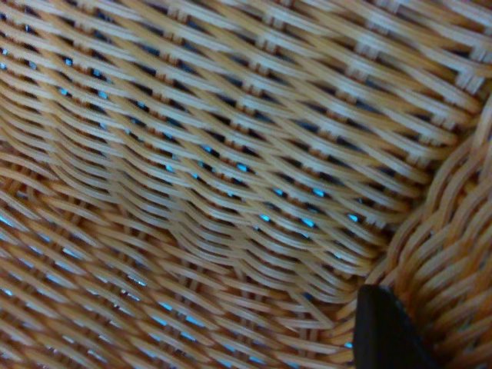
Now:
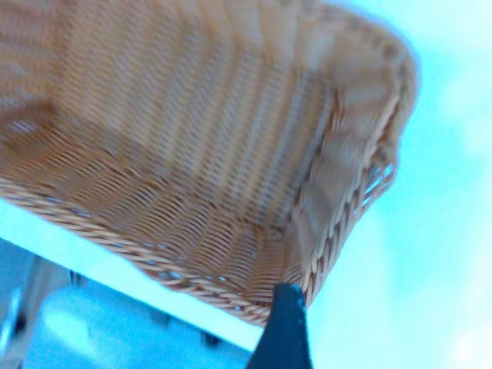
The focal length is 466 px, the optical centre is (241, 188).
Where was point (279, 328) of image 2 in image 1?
on the gripper
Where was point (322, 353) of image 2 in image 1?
out of view
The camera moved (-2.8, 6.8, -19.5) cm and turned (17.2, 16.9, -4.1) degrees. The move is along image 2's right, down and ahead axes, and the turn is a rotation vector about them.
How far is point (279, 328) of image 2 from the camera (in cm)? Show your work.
Same point in image 1: it moves with the camera, so can't triangulate
Depth by eye ≈ 10.0 cm
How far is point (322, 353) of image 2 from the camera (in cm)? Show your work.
Same point in image 1: out of view, so can't triangulate
Depth by eye ≈ 47.0 cm
